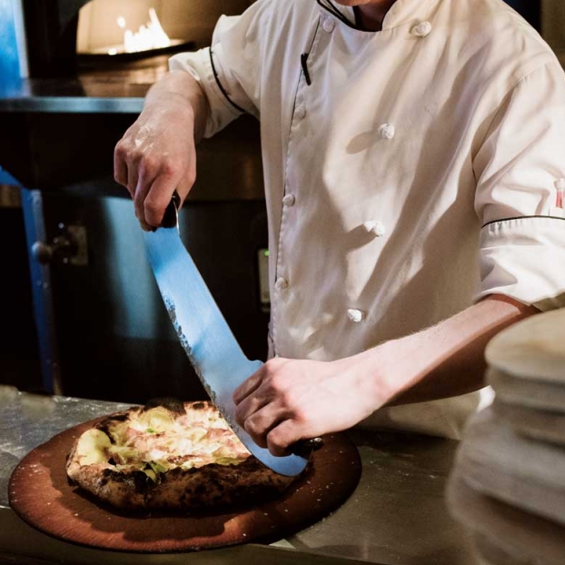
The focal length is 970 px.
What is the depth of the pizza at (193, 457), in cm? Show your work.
Opposite edges: (70, 482), (266, 467)
Actual size ≈ 30.0 cm
Size in pixels = √((266 − 70)² + (482 − 467)²) = 197 px
Depth = focal length × actual size ÷ size in pixels = 970 × 30.0 ÷ 197 = 147.7 cm
